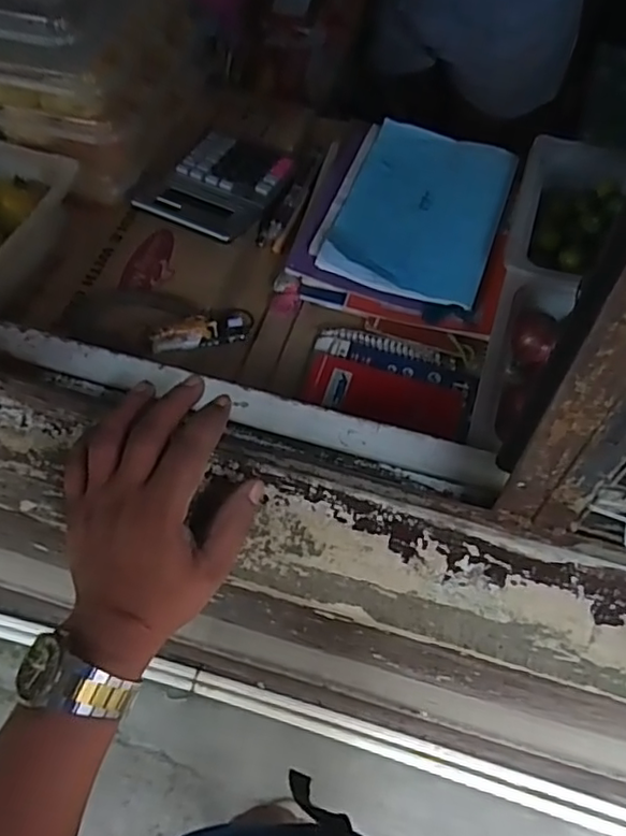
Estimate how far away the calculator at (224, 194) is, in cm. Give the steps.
Opposite edges: (132, 204), (295, 163)
Physical size ~ 16.7 cm
Size in the image = sqrt((295 - 132)**2 + (204 - 163)**2) = 168 px
Focal length ~ 640 px
Depth = focal length * physical size / size in the image = 640 * 16.7 / 168 = 63.6 cm
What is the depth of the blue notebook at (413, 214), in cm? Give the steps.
Opposite edges: (335, 194), (492, 244)
Physical size ~ 15.9 cm
Size in the image = sqrt((492 - 335)**2 + (244 - 194)**2) = 165 px
Depth = focal length * physical size / size in the image = 640 * 15.9 / 165 = 61.7 cm
